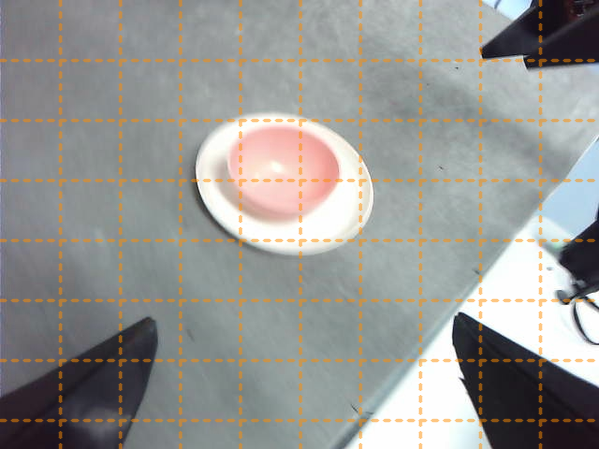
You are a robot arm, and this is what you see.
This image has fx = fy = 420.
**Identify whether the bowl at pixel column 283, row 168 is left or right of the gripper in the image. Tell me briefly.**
Left for the bowl at pixel column 283, row 168.

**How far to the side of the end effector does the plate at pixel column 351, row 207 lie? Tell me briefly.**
Maybe 5.2 centimeters to the right.

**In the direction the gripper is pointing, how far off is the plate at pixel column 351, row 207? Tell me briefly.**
The plate at pixel column 351, row 207: 37.6 centimeters.

